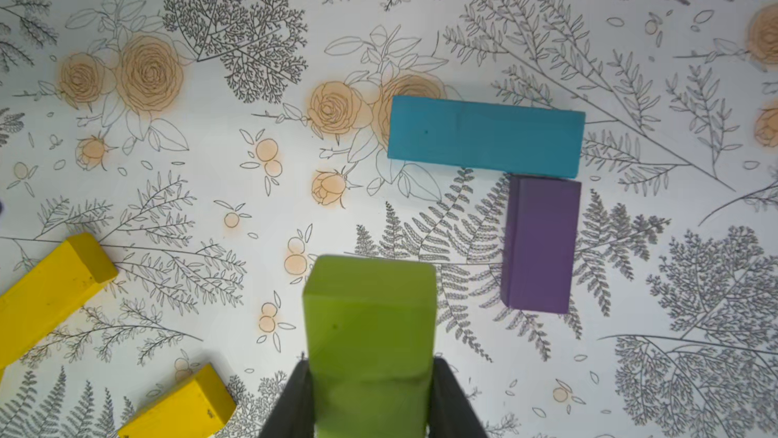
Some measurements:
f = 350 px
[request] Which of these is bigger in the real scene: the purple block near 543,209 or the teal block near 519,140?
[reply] The teal block, I'd say.
